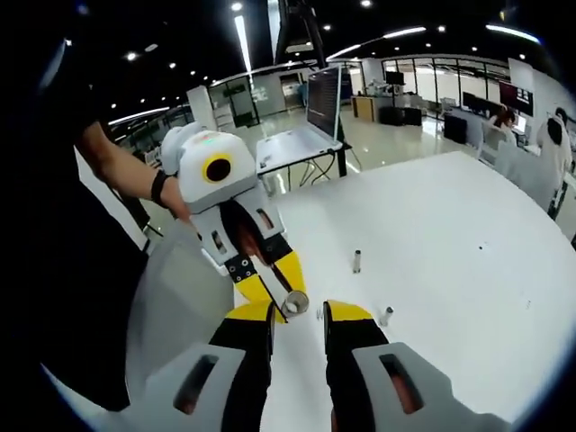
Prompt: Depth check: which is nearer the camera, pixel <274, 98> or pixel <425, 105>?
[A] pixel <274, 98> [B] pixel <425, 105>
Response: [B]

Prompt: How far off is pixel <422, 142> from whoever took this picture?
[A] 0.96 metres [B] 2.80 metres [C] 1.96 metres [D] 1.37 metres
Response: [B]

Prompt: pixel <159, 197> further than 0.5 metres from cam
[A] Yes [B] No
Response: [B]

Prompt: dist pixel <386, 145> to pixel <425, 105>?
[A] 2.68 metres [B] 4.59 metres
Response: [A]

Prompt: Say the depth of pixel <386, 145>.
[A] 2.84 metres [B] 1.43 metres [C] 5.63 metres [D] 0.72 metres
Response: [A]

